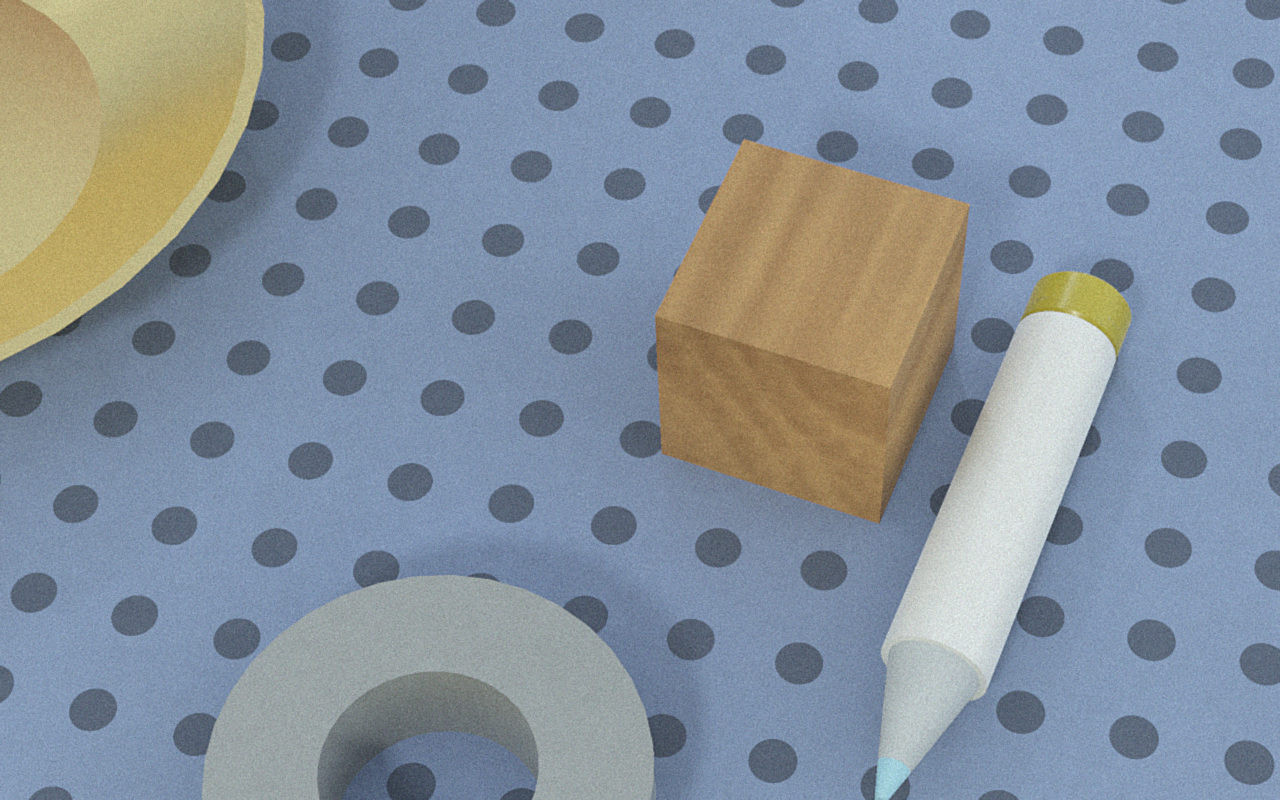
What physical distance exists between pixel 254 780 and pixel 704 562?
82 millimetres

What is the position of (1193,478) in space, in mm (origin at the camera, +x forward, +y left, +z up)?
(410, -90, -13)

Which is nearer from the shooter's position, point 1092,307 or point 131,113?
point 1092,307

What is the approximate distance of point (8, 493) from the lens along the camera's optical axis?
0.416m

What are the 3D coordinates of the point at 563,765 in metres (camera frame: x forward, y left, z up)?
(0.363, 0.011, -0.052)

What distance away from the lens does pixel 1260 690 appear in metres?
0.388

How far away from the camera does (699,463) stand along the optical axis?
41.4 centimetres

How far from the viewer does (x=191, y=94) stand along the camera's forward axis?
0.444 meters

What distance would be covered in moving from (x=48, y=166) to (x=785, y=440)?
147 millimetres

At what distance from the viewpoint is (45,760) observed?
388mm

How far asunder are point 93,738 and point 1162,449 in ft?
0.580

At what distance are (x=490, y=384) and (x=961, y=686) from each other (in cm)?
9.9

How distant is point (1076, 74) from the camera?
1.512 ft

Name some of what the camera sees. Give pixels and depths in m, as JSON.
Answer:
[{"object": "marker", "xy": [996, 515], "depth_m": 0.387}]

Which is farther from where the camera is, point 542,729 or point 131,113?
point 131,113

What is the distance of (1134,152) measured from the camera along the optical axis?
0.450m

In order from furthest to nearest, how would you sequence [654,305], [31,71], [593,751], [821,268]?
[31,71], [654,305], [821,268], [593,751]

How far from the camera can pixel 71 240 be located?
1.433ft
